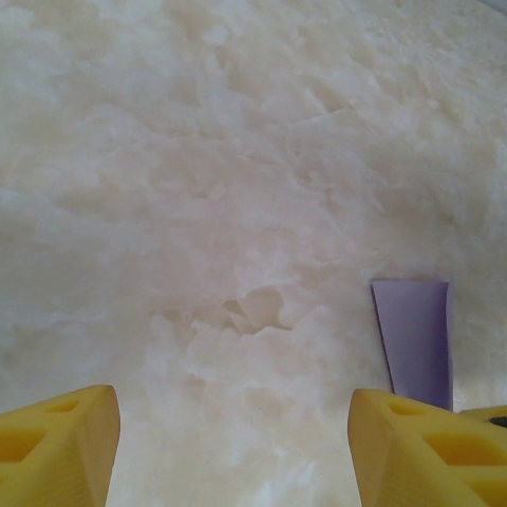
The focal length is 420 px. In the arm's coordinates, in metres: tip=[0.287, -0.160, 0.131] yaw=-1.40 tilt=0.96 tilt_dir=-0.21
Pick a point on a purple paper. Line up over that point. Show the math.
Purple paper: at (412, 308)
Going straight down, the gripper lands at: (112, 422)
Gap right in the picture ~ 0.206 m
Gap up in the picture ~ 0.080 m
Picture right, in the arm's axes = (cos(yaw), sin(yaw)) = (cos(-1.40), sin(-1.40)) = (0.170, -0.985)
Picture up, in the arm's axes = (-sin(yaw), cos(yaw)) = (0.985, 0.170)
Move = gap right * picture right + gap up * picture up = 0.206 * (0.170, -0.985) + 0.080 * (0.985, 0.170) = (0.114, -0.189) m
Goal = tip + move = (0.287, -0.160) + (0.114, -0.189) = (0.401, -0.349) m
Distance to move = sqrt(0.114**2 + (-0.189)**2) = 0.221 m
Already lined up (within 0.02 m)? 0.221 >= 0.02, so no
